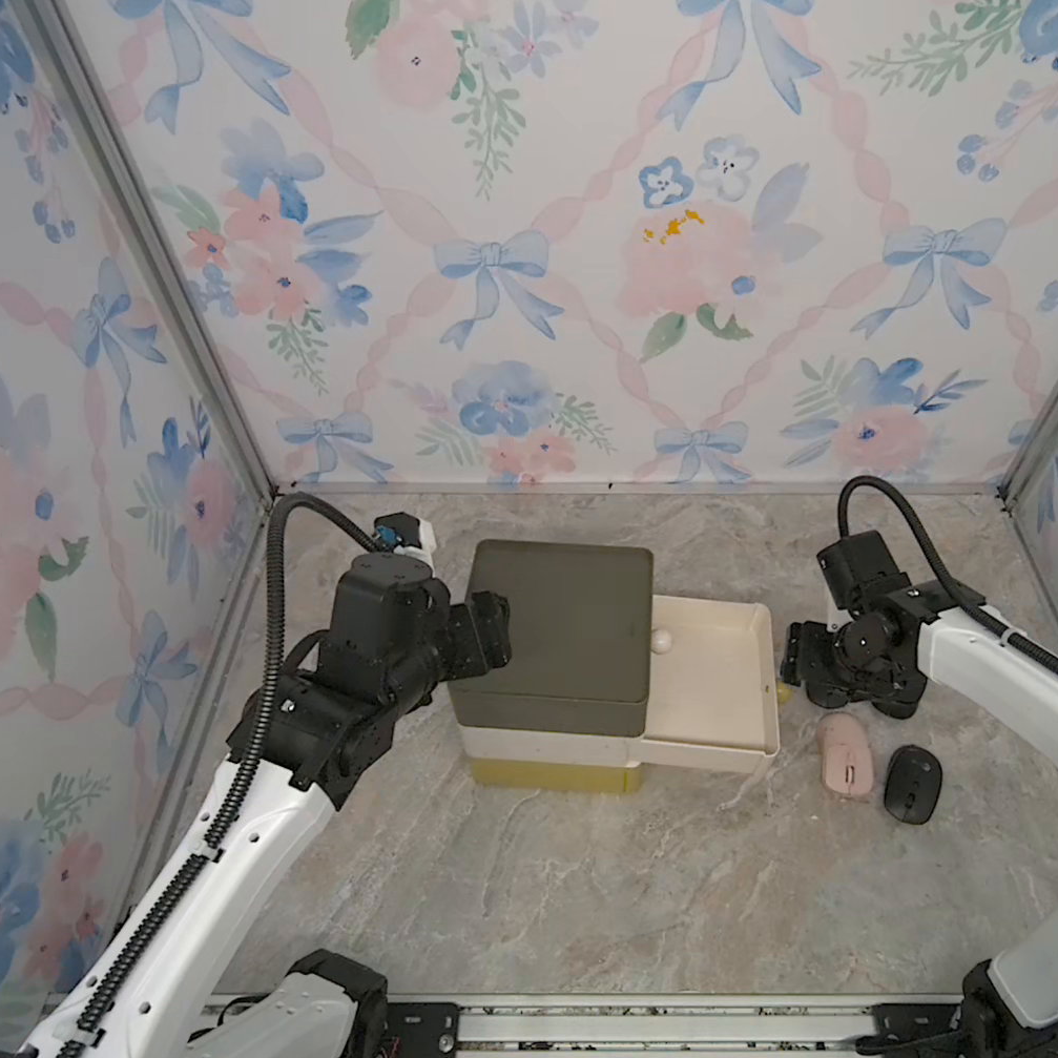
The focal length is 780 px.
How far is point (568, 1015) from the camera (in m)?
0.791
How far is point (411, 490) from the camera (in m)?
1.241
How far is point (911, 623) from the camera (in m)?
0.643
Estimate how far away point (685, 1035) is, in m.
0.771
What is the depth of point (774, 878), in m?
0.862
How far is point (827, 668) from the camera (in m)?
0.823
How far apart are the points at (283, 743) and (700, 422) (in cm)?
85.0
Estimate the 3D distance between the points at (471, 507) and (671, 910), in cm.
65.7
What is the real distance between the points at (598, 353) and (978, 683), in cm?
69.3
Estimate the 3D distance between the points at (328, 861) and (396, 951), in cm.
12.9
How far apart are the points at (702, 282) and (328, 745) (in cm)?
77.5
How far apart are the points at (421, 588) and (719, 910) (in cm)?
52.4
